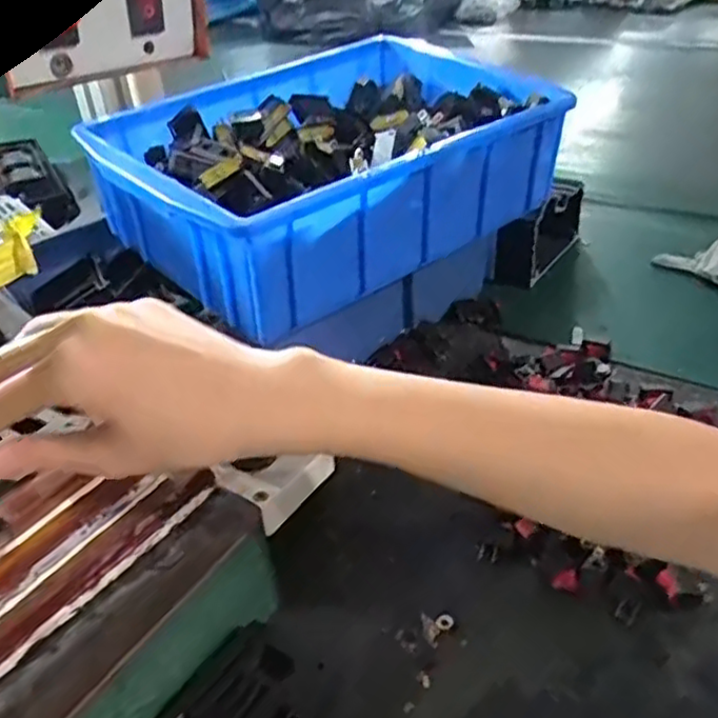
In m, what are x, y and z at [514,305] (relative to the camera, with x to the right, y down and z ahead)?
(0.133, -0.046, 0.620)

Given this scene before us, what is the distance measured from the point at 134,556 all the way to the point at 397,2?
4.361 feet

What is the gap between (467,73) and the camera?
55.1 centimetres

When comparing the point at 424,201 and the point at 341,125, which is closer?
the point at 424,201

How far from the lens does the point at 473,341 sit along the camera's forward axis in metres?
0.584

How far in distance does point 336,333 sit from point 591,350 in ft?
0.629

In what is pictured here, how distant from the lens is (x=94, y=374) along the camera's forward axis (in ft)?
0.894

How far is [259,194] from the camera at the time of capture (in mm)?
433

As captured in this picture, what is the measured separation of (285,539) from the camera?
0.423 meters

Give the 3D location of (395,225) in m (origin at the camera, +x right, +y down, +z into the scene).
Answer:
(0.023, -0.083, 0.450)

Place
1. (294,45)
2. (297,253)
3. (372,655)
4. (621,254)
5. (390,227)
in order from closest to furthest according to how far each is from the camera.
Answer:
(372,655)
(297,253)
(390,227)
(621,254)
(294,45)

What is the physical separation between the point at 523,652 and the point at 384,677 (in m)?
0.070

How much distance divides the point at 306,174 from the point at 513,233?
0.631 ft

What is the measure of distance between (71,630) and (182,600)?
4.8 cm

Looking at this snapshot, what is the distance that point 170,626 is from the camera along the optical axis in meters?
0.324

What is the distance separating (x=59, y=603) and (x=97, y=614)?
0.058 ft

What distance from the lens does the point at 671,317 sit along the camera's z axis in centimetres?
58.4

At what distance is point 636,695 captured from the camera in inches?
13.35

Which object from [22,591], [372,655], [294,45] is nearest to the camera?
[22,591]

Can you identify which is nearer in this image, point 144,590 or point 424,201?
point 144,590

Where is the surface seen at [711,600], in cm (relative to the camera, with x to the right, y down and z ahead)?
(17.7, 12.1, 36.3)

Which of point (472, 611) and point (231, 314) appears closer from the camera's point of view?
point (472, 611)

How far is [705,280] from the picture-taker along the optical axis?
634 mm
